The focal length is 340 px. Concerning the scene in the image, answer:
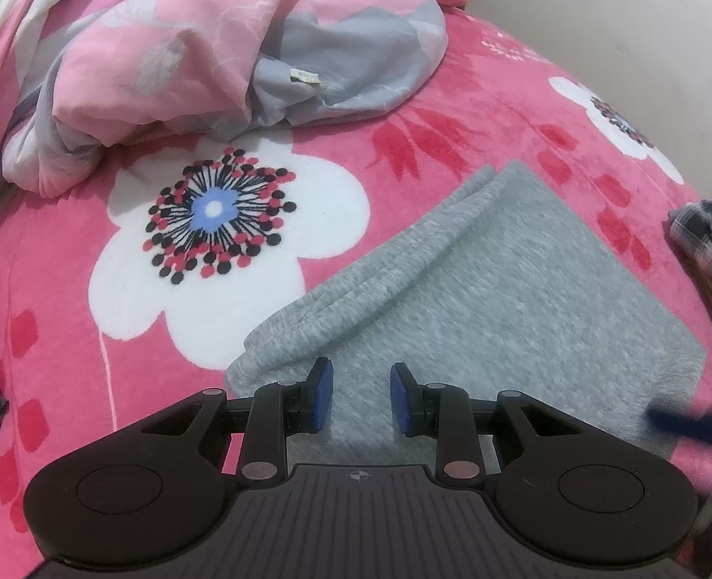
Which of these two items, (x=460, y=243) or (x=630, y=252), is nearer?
(x=460, y=243)

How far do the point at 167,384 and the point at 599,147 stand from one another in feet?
1.633

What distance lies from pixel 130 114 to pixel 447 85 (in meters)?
0.338

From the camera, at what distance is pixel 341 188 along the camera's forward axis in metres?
0.261

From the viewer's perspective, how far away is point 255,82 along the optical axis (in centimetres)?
22.9

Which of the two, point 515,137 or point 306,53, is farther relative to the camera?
point 515,137

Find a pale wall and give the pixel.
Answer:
(634, 31)

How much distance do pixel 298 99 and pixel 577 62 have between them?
1285mm

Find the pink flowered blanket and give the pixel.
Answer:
(62, 333)

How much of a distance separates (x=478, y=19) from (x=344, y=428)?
77.9 centimetres

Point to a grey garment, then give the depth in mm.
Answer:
(474, 301), 164 mm

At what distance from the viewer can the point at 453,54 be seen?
15.63 inches

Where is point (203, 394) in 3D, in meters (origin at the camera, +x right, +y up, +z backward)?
(-0.046, -0.031, -0.092)

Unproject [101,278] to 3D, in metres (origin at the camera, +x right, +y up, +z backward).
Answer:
(-0.205, 0.010, -0.219)

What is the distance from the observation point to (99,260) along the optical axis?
0.227 meters

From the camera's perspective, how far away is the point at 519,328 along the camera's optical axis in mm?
158

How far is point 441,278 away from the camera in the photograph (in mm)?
168

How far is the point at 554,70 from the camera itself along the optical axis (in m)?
0.423

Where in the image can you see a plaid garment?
[699,232]

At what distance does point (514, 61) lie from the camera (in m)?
0.417

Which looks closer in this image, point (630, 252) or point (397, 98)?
point (630, 252)
